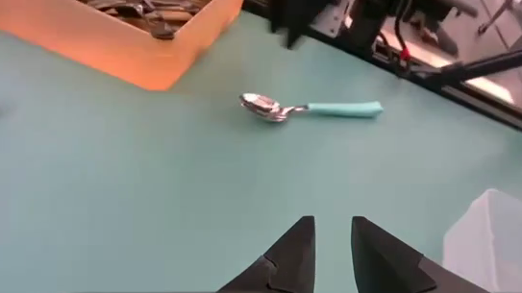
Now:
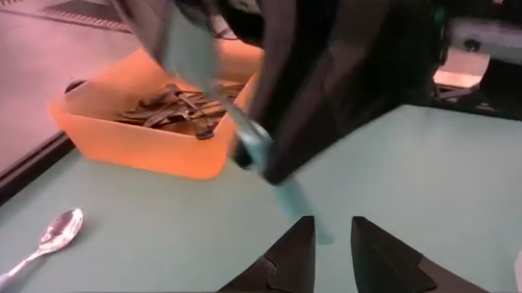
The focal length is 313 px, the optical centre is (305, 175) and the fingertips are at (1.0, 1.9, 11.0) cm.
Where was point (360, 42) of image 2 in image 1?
out of view
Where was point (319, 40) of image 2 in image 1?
out of view
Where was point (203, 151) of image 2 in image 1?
[159, 54]
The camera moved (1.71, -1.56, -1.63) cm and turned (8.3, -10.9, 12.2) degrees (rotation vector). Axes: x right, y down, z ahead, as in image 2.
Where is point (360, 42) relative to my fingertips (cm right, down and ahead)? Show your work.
Same point in image 1: out of view, so can't triangulate
Depth by eye ≈ 11.0 cm
Right of the camera = (x − centre x) × depth / focal length = (360 − 305) × 11.0 / 313 = 1.9 cm
Down from the camera = (y − centre y) × depth / focal length = (42 − 175) × 11.0 / 313 = -4.7 cm
Offset = (right, down, depth) − fingertips = (1.9, -4.7, 11.0) − (1.0, 1.9, 11.0) = (0.9, -6.6, 0.0) cm
If I closed now, would that point be between the fingertips? no
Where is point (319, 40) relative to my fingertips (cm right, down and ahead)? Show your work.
Same point in image 1: out of view, so can't triangulate
Depth by eye ≈ 14.4 cm
Right of the camera = (x − centre x) × depth / focal length = (319 − 305) × 14.4 / 313 = 0.6 cm
Down from the camera = (y − centre y) × depth / focal length = (40 − 175) × 14.4 / 313 = -6.2 cm
Offset = (right, down, depth) − fingertips = (0.6, -6.2, 14.4) − (1.0, 1.9, 11.0) = (-0.4, -8.1, 3.4) cm
If I closed now, would that point be between the fingertips? no
